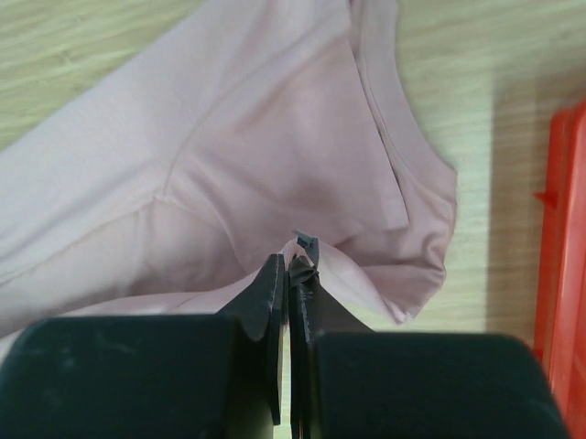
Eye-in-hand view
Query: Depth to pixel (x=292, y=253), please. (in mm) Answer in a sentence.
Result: From the viewpoint of this photo, pixel (x=292, y=253) is 138 millimeters away.
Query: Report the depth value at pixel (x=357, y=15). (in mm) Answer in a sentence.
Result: The estimated depth of pixel (x=357, y=15) from the camera is 260 millimeters.
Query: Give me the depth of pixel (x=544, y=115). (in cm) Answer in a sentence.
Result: In this image, the depth of pixel (x=544, y=115) is roughly 25.8 centimeters.
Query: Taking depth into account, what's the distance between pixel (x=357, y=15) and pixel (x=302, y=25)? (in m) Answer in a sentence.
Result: The distance separating pixel (x=357, y=15) and pixel (x=302, y=25) is roughly 0.041 meters.
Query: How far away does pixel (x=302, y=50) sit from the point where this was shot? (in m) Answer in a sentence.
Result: Pixel (x=302, y=50) lies at roughly 0.276 meters from the camera.
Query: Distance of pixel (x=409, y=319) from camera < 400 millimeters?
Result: yes
